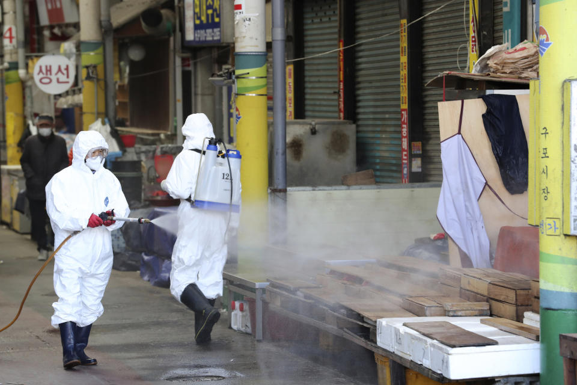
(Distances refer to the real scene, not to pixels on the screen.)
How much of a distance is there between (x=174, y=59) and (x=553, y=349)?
26723 millimetres

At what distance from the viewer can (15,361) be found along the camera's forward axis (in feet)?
45.3

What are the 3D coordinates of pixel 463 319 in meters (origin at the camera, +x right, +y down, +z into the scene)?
(1.10, 0.80, 11.16)

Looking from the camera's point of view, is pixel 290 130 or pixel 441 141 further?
pixel 290 130

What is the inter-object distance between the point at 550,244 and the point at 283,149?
880 centimetres

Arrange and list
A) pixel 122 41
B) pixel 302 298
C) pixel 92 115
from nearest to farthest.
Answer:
1. pixel 302 298
2. pixel 92 115
3. pixel 122 41

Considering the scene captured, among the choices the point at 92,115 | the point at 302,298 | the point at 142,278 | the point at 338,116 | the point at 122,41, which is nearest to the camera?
the point at 302,298

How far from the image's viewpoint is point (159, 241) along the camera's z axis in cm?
2098

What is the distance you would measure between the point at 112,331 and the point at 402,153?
329 inches

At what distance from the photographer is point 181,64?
3525 centimetres

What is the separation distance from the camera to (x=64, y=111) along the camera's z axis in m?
54.2

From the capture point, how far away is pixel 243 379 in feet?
42.1

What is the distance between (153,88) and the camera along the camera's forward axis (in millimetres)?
39500

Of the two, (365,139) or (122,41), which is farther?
(122,41)

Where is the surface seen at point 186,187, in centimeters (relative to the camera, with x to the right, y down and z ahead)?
(-85, -4, 1466)

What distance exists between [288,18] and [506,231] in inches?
619

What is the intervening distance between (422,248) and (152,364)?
366 cm

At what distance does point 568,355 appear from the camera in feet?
29.5

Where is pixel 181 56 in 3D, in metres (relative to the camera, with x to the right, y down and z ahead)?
(-2.10, -2.67, 34.81)

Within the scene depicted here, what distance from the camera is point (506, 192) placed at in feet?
45.5

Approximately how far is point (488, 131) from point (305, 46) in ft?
47.9

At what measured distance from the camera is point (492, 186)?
1395 cm

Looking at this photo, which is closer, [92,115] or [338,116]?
[338,116]
